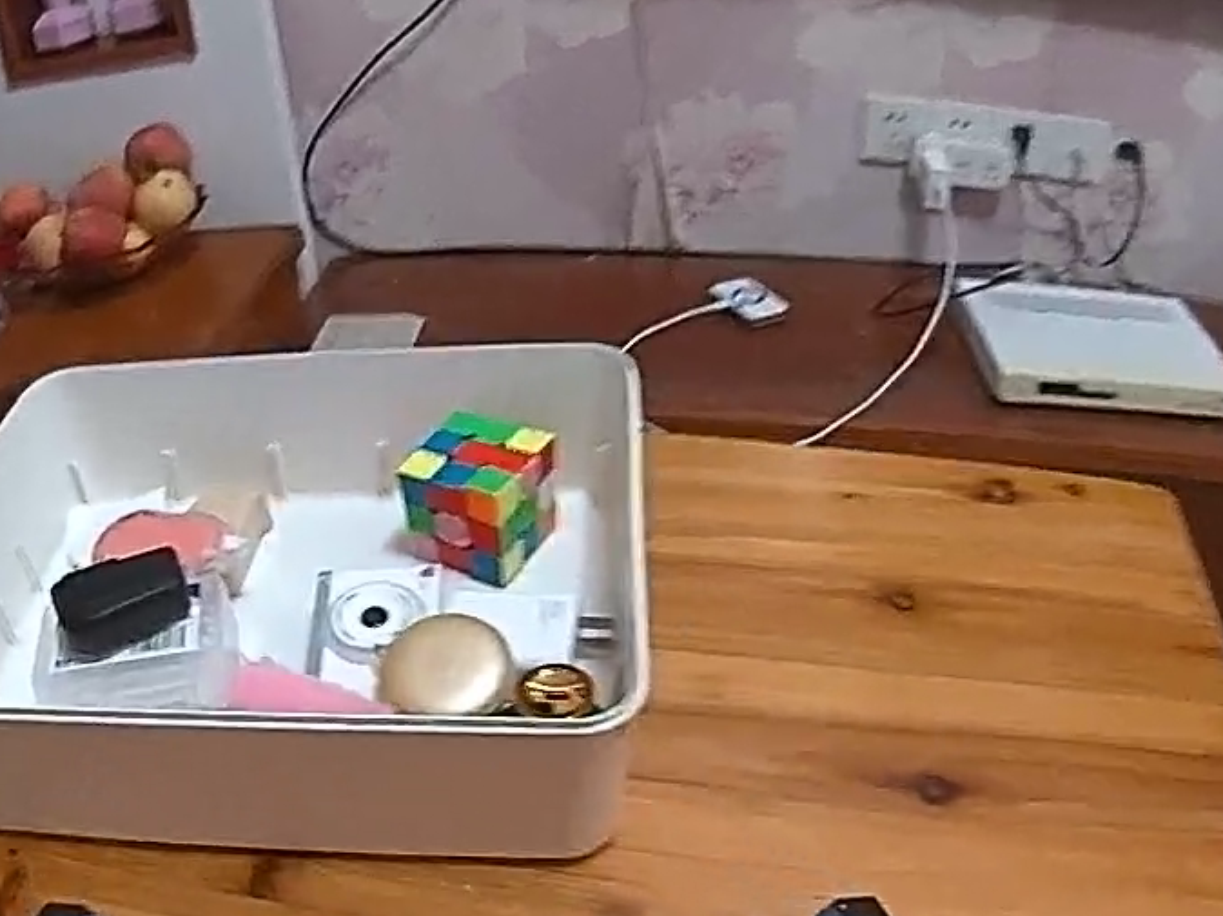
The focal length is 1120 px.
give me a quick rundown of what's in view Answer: A white plastic bin sits on a light wooden surface, holding a puzzle cube, a round gold item, a black object and other odds and ends. Behind it is a darker wooden surface with a white box-shaped device, cables and a bowl of fruit. The wall has pinkish floral wallpaper and a row of power outlets.
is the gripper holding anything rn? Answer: No, nothing appears to be held; only small dark tips show at the bottom edge.
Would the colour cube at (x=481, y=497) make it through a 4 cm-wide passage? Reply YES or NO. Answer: NO
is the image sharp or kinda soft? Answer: Fairly soft and slightly blurry
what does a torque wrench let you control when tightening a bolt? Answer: The amount of torque applied
